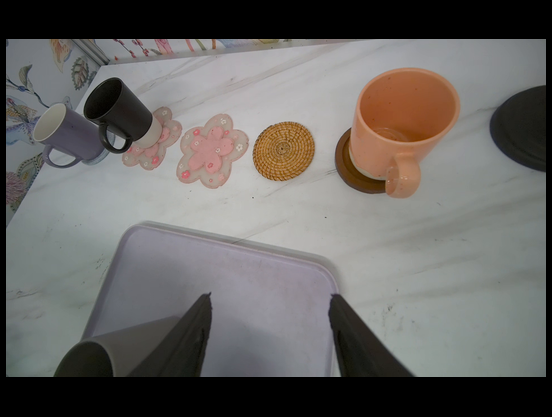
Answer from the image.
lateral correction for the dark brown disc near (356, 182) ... right
